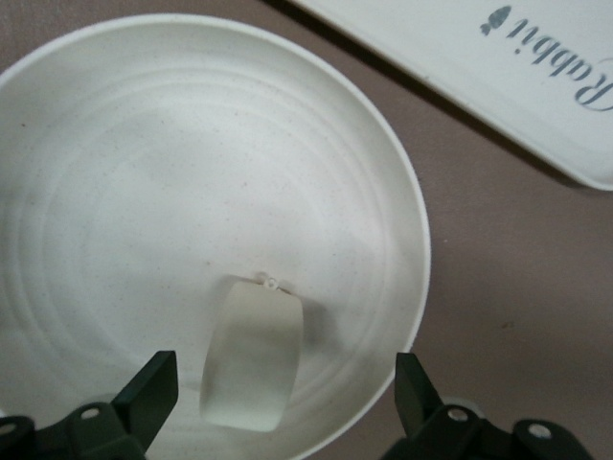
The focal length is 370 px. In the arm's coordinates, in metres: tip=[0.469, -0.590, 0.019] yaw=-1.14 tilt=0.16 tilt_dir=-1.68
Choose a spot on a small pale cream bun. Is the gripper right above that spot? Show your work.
Small pale cream bun: at (251, 359)
Going straight down, the gripper lands at: (286, 374)
Gap right in the picture ≈ -0.014 m
Gap up in the picture ≈ 0.017 m
Picture right, in the arm's axes = (cos(yaw), sin(yaw)) = (cos(-1.14), sin(-1.14)) = (0.418, -0.909)
Picture up, in the arm's axes = (-sin(yaw), cos(yaw)) = (0.909, 0.418)
Move = gap right · picture right + gap up · picture up = -0.014 · (0.418, -0.909) + 0.017 · (0.909, 0.418) = (0.010, 0.020) m
New position = tip + move = (0.469, -0.590) + (0.010, 0.020) = (0.479, -0.570) m
Length of the move = √(0.010² + 0.020²) = 0.022 m
Lined up (within 0.02 m)? 0.022 ≥ 0.02, so no
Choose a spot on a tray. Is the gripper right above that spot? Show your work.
Tray: at (536, 77)
Going straight down, the gripper lands at: (286, 374)
Gap right in the picture ≈ 0.125 m
Gap up in the picture ≈ 0.132 m
Picture right, in the arm's axes = (cos(yaw), sin(yaw)) = (cos(-1.14), sin(-1.14)) = (0.418, -0.909)
Picture up, in the arm's axes = (-sin(yaw), cos(yaw)) = (0.909, 0.418)
Move = gap right · picture right + gap up · picture up = 0.125 · (0.418, -0.909) + 0.132 · (0.909, 0.418) = (0.172, -0.058) m
New position = tip + move = (0.469, -0.590) + (0.172, -0.058) = (0.641, -0.648) m
Length of the move = √(0.172² + (-0.058)²) = 0.182 m
Lined up (within 0.02 m)? 0.182 ≥ 0.02, so no
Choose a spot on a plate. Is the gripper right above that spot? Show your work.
Plate: at (115, 144)
Going straight down, the gripper lands at: (286, 374)
Gap right in the picture ≈ -0.069 m
Gap up in the picture ≈ 0.102 m
Picture right, in the arm's axes = (cos(yaw), sin(yaw)) = (cos(-1.14), sin(-1.14)) = (0.418, -0.909)
Picture up, in the arm's axes = (-sin(yaw), cos(yaw)) = (0.909, 0.418)
Move = gap right · picture right + gap up · picture up = -0.069 · (0.418, -0.909) + 0.102 · (0.909, 0.418) = (0.064, 0.105) m
New position = tip + move = (0.469, -0.590) + (0.064, 0.105) = (0.533, -0.485) m
Length of the move = √(0.064² + 0.105²) = 0.123 m
Lined up (within 0.02 m)? 0.123 ≥ 0.02, so no
